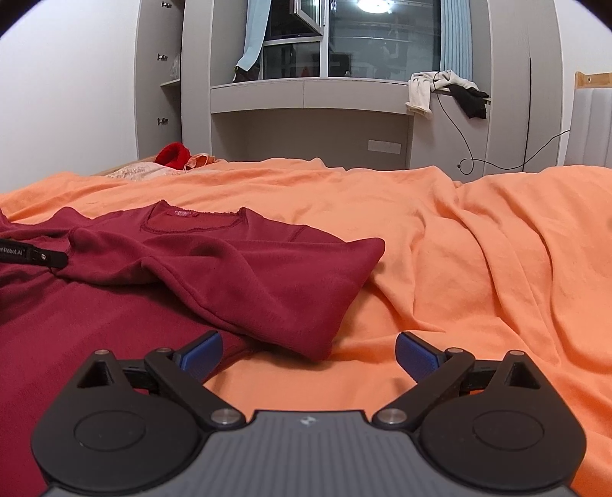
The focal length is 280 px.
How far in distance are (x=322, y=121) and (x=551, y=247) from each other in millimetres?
2121

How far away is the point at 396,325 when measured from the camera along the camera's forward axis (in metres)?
0.207

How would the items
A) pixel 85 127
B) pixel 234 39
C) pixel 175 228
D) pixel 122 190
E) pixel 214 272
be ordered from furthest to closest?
pixel 234 39, pixel 85 127, pixel 122 190, pixel 175 228, pixel 214 272

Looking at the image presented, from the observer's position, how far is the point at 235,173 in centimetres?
58.5

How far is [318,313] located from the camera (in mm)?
180

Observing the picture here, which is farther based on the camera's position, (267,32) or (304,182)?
(267,32)

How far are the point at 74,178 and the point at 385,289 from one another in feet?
3.149

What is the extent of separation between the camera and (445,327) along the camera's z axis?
20.2cm

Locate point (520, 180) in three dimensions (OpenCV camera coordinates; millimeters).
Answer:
(384, -160, 391)

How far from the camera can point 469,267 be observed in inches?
9.54

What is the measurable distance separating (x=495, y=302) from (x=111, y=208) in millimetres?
639

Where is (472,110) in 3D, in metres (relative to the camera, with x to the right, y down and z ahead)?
(0.930, -0.905, 1.239)

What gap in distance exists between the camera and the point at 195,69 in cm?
154.8

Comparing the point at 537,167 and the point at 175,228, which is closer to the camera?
the point at 175,228

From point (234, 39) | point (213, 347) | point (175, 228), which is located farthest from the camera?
point (234, 39)

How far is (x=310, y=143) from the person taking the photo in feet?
6.961

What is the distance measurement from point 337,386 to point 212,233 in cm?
24.4

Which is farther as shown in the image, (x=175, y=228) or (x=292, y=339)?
(x=175, y=228)

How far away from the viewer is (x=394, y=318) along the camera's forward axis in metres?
0.211

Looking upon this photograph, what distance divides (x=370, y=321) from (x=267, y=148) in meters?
2.311

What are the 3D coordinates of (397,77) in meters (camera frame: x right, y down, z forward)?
(0.754, -1.641, 1.951)

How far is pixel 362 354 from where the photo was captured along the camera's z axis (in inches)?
7.08

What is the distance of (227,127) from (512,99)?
200.3 centimetres
